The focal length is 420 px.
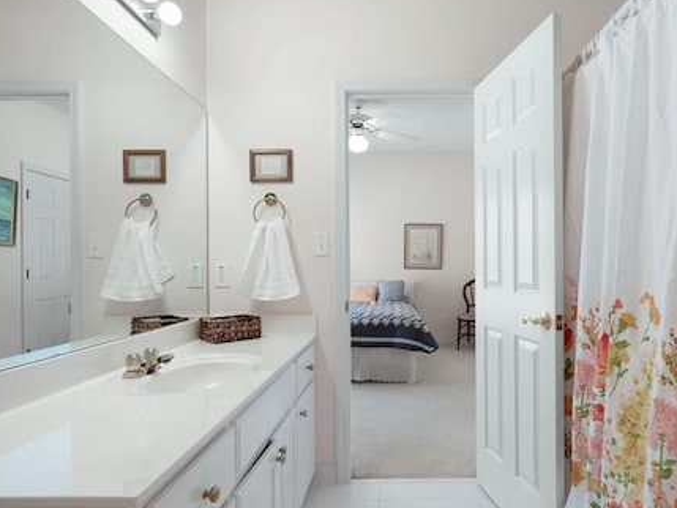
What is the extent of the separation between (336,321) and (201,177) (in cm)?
102

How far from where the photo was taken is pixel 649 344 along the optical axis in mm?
1114

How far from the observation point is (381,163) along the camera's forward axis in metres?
6.37

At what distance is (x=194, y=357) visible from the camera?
5.57 ft

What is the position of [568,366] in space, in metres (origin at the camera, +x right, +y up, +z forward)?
(0.91, -0.45, 1.54)

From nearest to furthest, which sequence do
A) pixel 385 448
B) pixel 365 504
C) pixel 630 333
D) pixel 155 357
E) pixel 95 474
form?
1. pixel 95 474
2. pixel 630 333
3. pixel 155 357
4. pixel 365 504
5. pixel 385 448

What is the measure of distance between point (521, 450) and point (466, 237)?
475 centimetres

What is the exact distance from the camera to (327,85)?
225 cm

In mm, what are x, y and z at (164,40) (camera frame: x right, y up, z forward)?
(-742, 935, 1978)

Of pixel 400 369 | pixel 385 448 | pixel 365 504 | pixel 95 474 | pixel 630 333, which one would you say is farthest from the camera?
pixel 400 369

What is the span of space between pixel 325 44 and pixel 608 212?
166 centimetres

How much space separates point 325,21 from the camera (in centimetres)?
225

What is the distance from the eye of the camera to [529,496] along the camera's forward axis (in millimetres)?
1587

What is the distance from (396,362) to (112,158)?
10.5ft

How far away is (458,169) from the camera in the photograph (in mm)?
6180

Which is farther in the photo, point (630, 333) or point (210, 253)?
point (210, 253)

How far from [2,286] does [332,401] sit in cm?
151

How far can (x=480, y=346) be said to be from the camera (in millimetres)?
2058

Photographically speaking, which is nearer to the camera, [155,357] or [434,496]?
[155,357]

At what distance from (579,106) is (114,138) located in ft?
5.63

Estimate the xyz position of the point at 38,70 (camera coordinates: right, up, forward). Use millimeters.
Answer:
(-798, 495, 1261)

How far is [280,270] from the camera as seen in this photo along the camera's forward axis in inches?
85.9

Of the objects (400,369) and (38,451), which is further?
(400,369)
